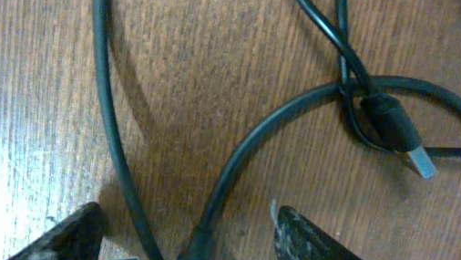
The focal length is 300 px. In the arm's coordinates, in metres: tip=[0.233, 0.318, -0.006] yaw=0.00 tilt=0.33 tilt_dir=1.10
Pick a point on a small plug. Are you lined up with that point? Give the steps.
Small plug: pixel (392, 124)
Where the gripper would land: (187, 209)
Offset right in the picture ≈ 0.059 m
Offset up in the picture ≈ 0.032 m
Picture right, in the arm's axes = (cos(yaw), sin(yaw)) = (cos(0.00), sin(0.00)) = (1.000, 0.000)
Picture up, in the arm's axes = (-sin(yaw), cos(yaw)) = (0.000, 1.000)
Move = offset right × picture right + offset up × picture up = 0.059 × (1.000, 0.000) + 0.032 × (0.000, 1.000) = (0.059, 0.032) m
Target = tip + move = (0.233, 0.318) + (0.059, 0.032) = (0.292, 0.350) m
Length of the move = √(0.059² + 0.032²) = 0.067 m
Lined up (within 0.02 m)? 0.067 ≥ 0.02, so no
